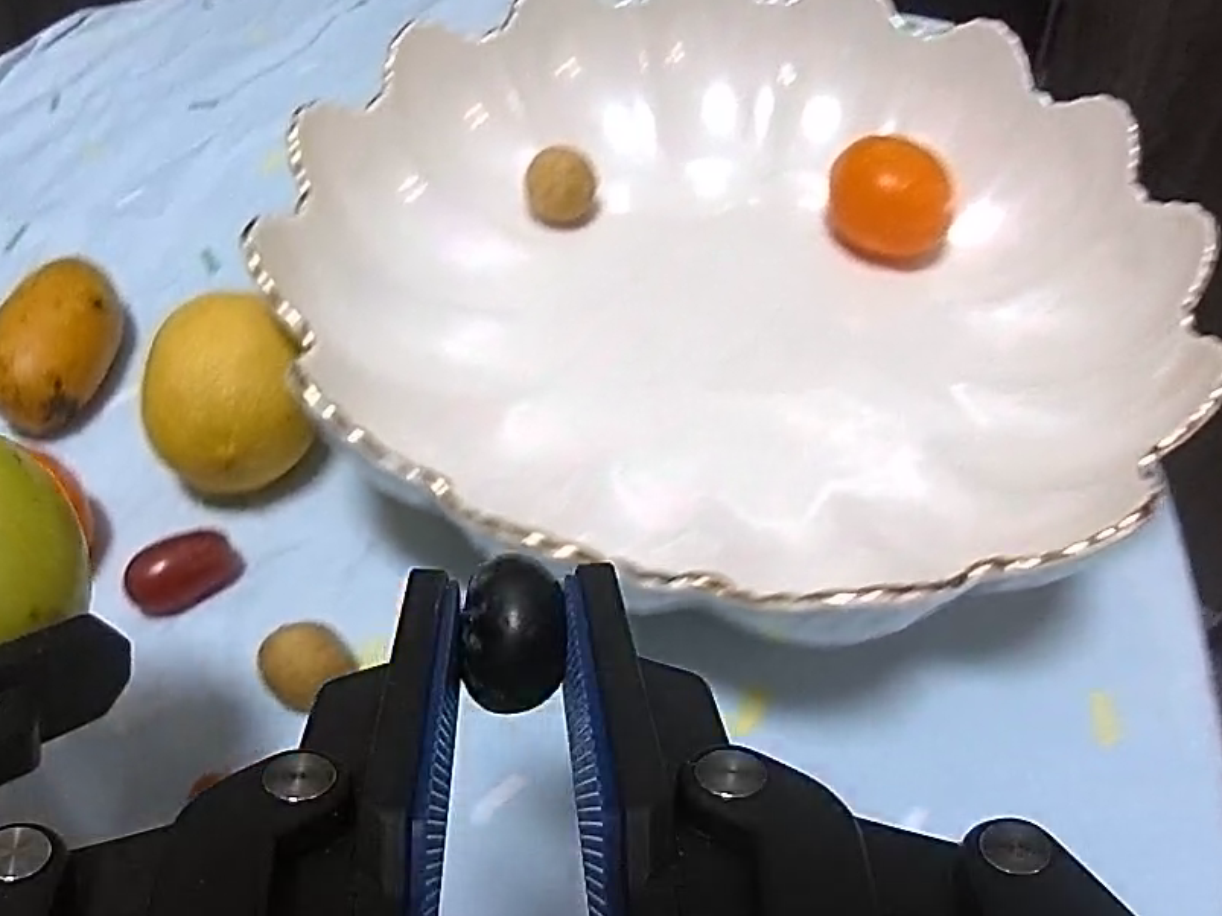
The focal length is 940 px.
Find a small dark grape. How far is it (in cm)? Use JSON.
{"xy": [513, 636], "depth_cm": 10.7}
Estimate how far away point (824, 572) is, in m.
0.219
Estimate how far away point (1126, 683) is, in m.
0.196
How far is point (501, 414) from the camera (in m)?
0.272
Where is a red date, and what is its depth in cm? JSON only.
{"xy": [183, 571], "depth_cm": 23.8}
